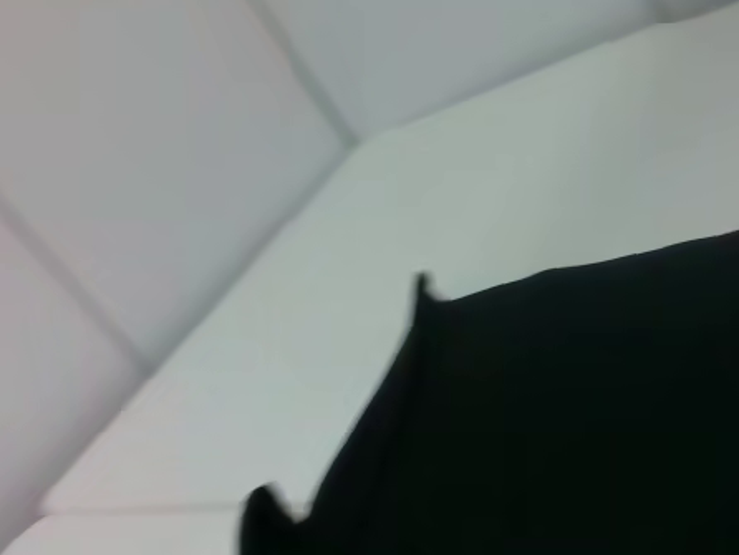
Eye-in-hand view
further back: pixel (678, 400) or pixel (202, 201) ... Pixel (202, 201).
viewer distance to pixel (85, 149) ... 0.965 meters.
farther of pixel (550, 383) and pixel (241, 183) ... Pixel (241, 183).
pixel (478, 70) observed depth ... 1.068 meters.
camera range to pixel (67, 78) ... 0.960 meters.
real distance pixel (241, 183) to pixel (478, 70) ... 0.280 meters.
